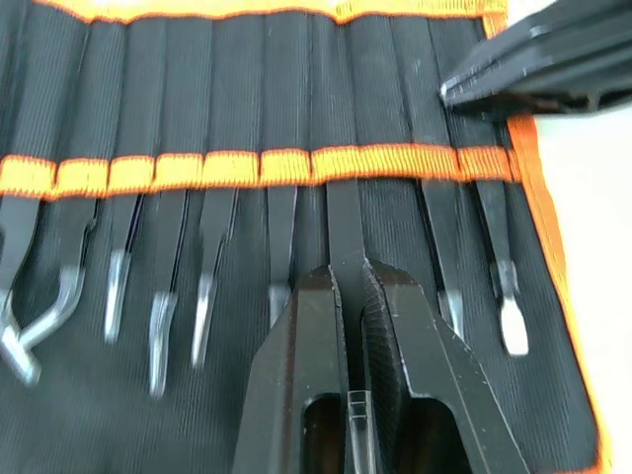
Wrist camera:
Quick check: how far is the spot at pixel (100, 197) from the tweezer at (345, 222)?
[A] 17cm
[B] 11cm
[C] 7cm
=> C
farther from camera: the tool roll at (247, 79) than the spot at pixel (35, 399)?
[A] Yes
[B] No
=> A
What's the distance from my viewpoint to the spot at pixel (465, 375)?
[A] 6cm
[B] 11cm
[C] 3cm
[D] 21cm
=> A
